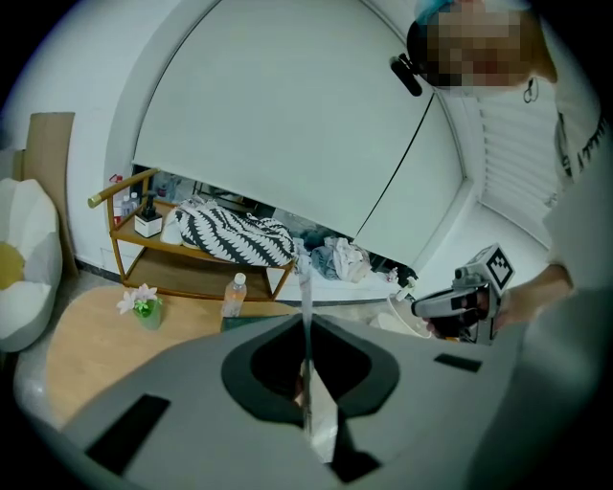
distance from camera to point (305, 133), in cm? That's 71.6cm.
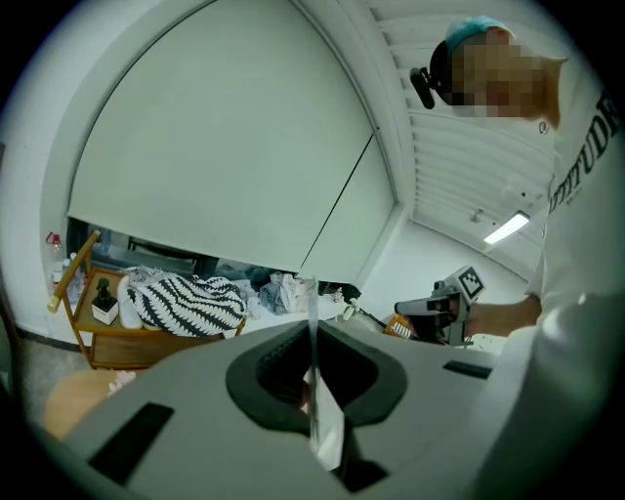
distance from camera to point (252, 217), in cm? That's 90.7cm.
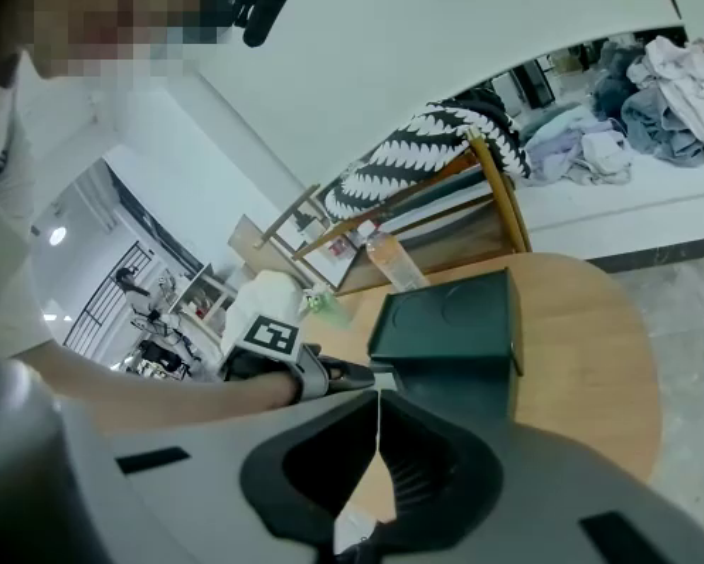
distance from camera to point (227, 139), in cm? That's 96.1cm.
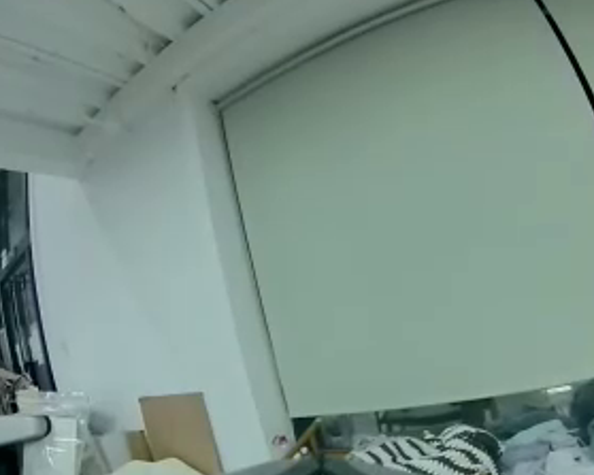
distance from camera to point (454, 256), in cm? That's 122.6cm.
